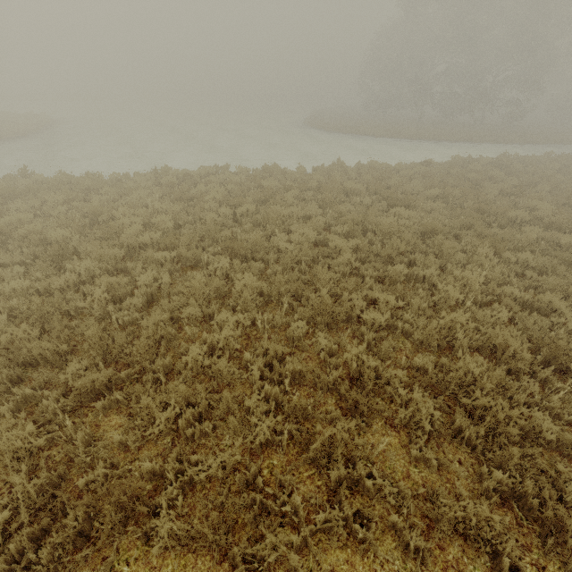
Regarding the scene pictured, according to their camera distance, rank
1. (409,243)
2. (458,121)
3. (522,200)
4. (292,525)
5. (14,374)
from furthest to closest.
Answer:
(458,121)
(522,200)
(409,243)
(14,374)
(292,525)

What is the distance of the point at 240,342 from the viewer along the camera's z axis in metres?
5.29

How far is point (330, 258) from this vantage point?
7430mm

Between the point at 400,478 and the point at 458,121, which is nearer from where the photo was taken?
the point at 400,478

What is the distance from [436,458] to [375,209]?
7.78m

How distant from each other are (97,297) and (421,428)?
589 cm

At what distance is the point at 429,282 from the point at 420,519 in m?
5.00

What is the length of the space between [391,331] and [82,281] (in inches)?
269

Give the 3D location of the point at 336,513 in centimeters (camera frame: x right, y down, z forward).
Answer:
(51, 231, 290)

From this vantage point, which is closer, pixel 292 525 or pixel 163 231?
pixel 292 525

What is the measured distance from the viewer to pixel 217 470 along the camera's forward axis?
330 cm

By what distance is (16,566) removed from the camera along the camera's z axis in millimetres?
2689

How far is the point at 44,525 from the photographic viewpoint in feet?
9.53

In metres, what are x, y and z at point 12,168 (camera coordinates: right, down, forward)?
(-14.59, -6.28, 15.28)

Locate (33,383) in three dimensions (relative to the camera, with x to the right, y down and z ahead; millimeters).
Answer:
(-3700, 1434, 4191)

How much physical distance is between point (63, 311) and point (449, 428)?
6715mm

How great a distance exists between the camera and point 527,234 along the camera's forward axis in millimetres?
8680

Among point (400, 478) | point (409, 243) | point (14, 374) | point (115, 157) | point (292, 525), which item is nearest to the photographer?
point (292, 525)

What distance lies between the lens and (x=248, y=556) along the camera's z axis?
9.21 ft

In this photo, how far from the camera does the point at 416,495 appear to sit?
3387mm

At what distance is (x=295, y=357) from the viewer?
15.3ft

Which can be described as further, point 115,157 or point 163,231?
point 115,157
